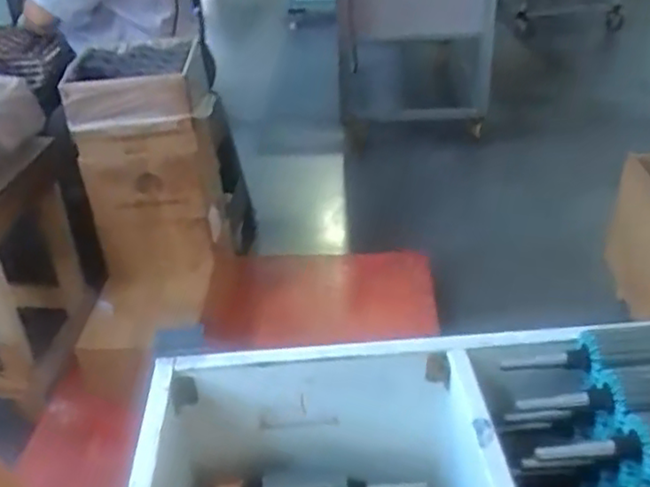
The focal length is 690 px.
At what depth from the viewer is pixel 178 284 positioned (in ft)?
5.885

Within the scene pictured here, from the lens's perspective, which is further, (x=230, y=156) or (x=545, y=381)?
(x=230, y=156)

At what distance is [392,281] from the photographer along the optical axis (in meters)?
2.105

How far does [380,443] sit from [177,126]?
101.5 cm

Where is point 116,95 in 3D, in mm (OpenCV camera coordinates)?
(-470, -335, 1546)

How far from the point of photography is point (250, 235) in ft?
8.773

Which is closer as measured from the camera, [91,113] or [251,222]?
[91,113]

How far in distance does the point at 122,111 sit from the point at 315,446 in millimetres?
1047

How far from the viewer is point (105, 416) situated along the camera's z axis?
1.713 m

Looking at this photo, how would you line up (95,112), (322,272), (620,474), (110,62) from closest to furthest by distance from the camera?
(620,474)
(95,112)
(110,62)
(322,272)

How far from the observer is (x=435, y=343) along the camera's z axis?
2.280ft

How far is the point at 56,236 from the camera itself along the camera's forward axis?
6.004 feet

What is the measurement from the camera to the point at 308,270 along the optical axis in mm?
2170

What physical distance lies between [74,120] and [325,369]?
1.087 metres

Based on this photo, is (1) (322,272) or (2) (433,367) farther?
(1) (322,272)

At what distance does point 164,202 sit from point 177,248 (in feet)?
0.477

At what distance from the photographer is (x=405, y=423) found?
29.60 inches

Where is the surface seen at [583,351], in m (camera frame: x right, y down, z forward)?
(0.257, 0.107, 0.681)

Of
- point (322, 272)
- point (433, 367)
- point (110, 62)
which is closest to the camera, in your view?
point (433, 367)

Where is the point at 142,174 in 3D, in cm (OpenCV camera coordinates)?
(-43.0, -16.2, 161.5)

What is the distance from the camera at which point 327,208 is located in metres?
2.965

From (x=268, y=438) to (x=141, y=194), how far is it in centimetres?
102.5

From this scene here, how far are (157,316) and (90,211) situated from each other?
32.9 cm
